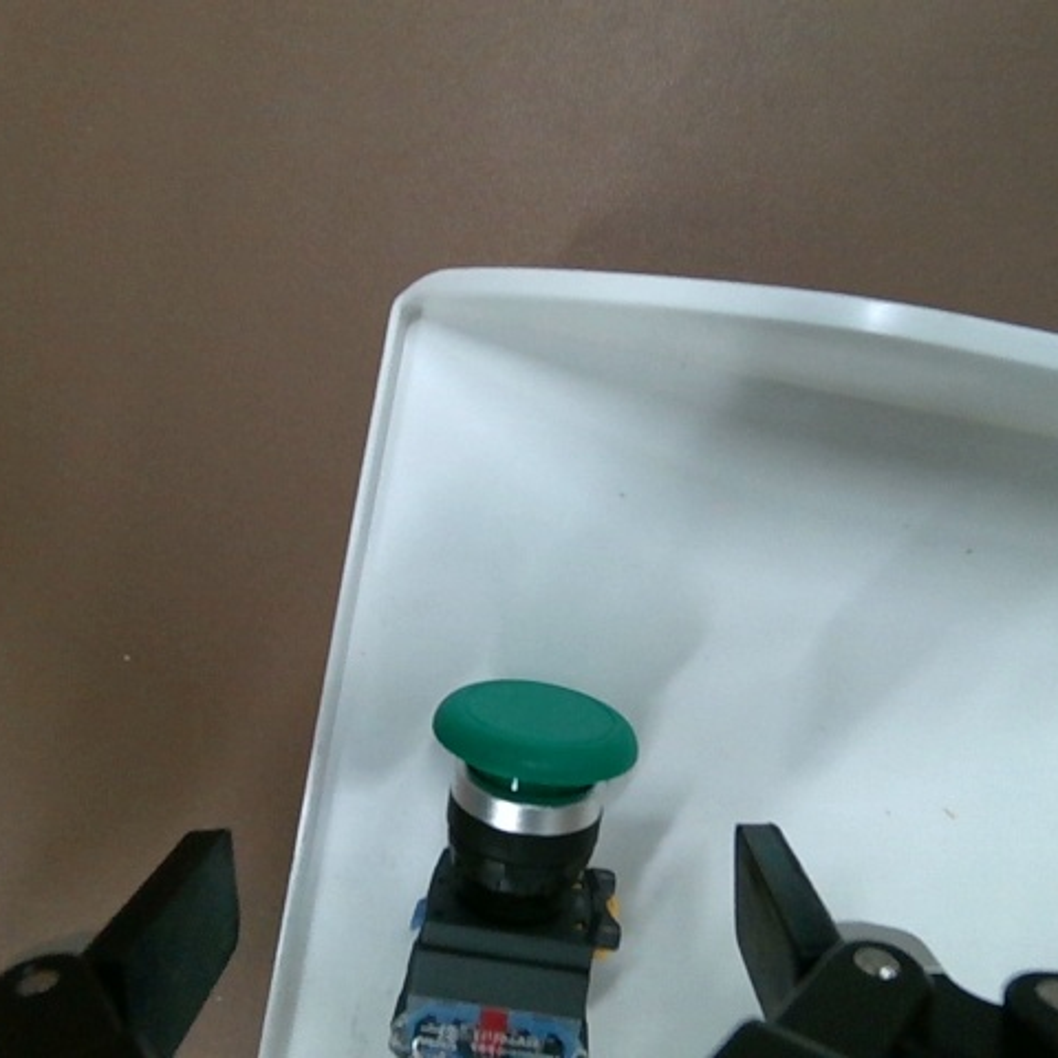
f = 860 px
Measured along its longest side, the button at 532,761 is about 37mm.
Relative to the camera, the button at 532,761 sits at a depth of 146mm.
